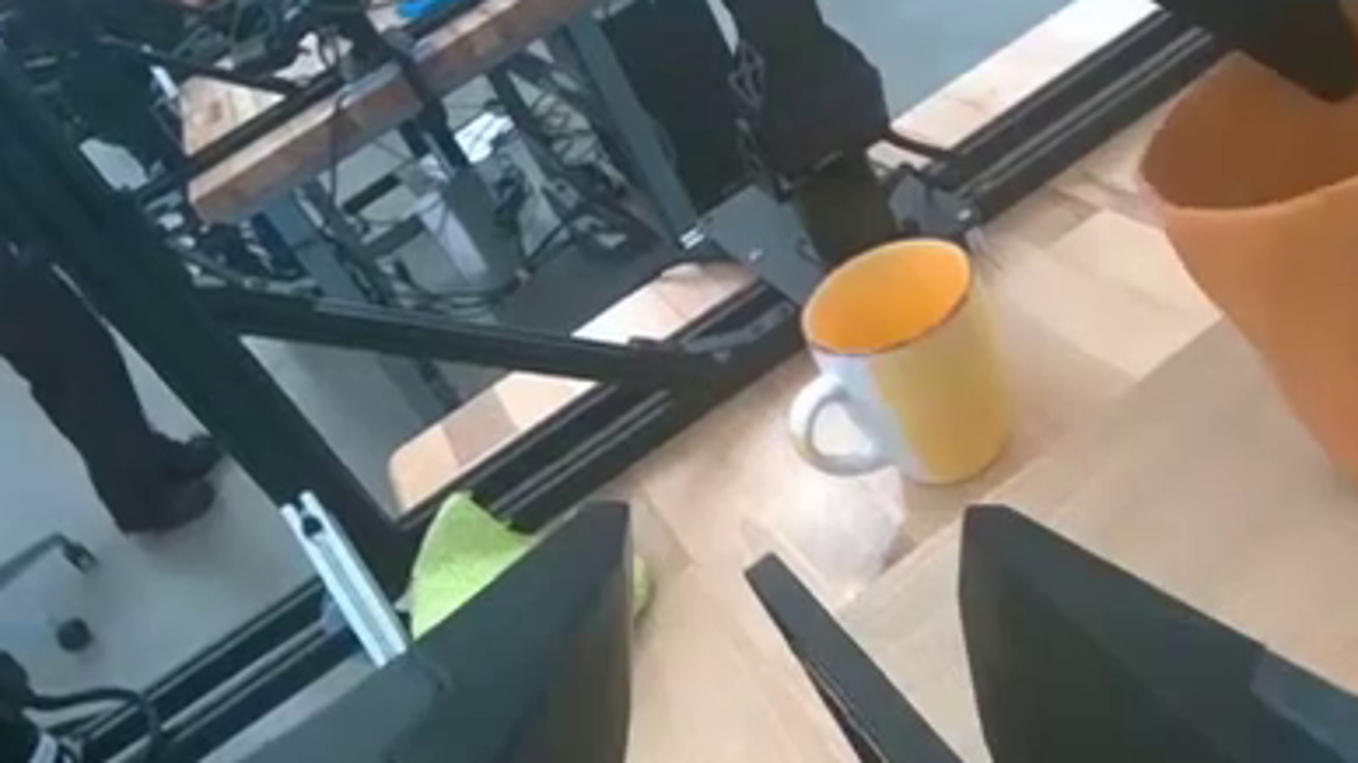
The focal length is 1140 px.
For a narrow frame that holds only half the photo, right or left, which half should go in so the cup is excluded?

left

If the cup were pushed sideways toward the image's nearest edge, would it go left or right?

right

